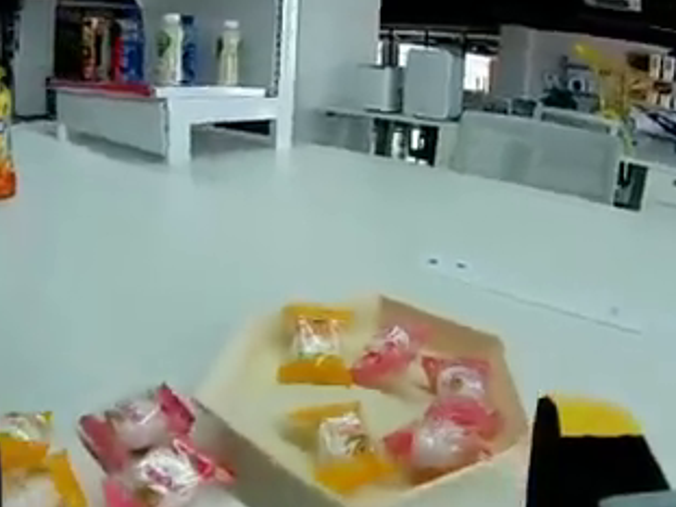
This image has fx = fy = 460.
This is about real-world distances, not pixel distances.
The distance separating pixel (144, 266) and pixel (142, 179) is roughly forty centimetres.
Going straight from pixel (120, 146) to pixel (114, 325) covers ninety-one centimetres.
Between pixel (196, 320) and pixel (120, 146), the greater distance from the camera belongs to pixel (120, 146).
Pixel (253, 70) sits one hundred thirteen centimetres from the camera.
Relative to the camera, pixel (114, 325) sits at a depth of thirty-five centimetres.
